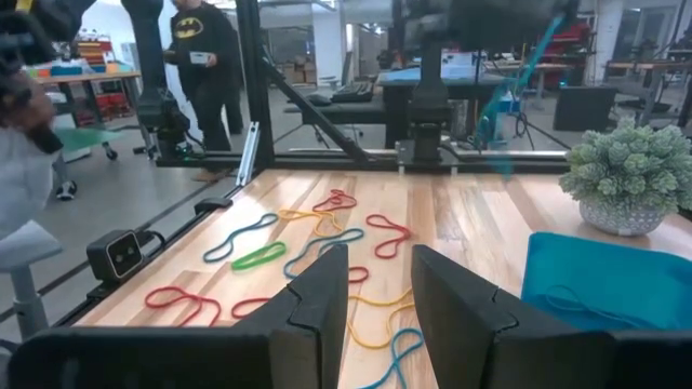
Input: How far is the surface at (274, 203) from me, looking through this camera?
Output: Approximately 61.2 cm
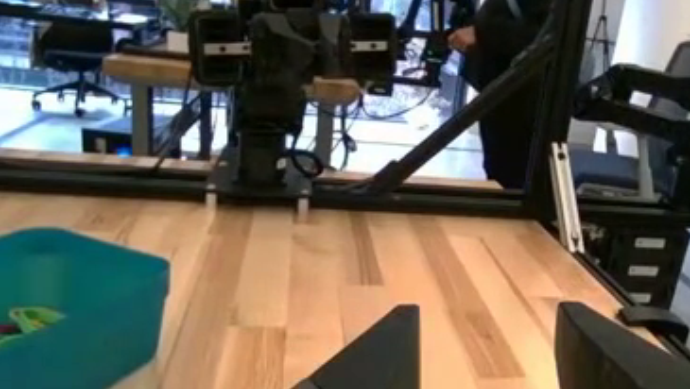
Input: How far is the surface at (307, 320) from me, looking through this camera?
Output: Approximately 50.8 cm
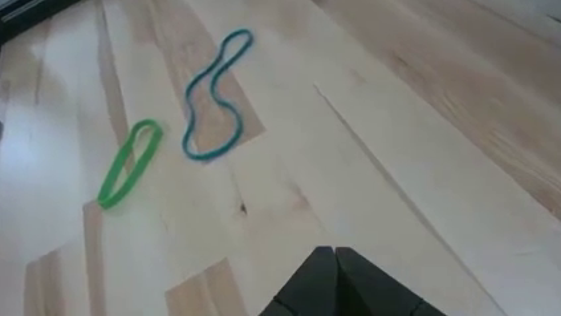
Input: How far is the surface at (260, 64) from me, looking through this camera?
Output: Approximately 33.3 cm
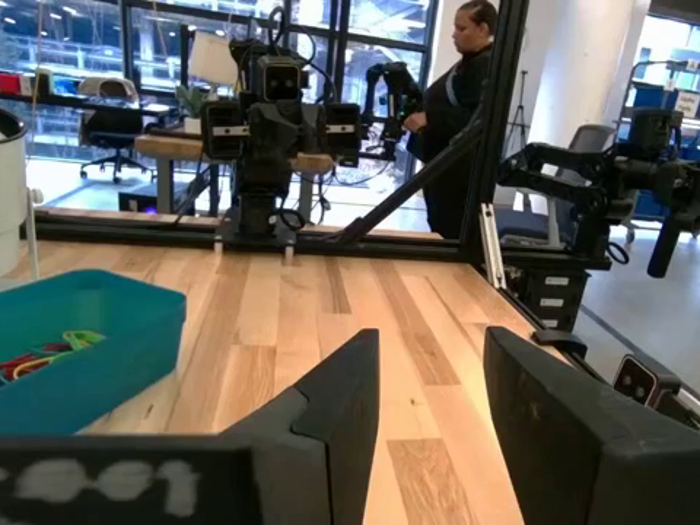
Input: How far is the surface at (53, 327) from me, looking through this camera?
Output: Approximately 45.7 cm
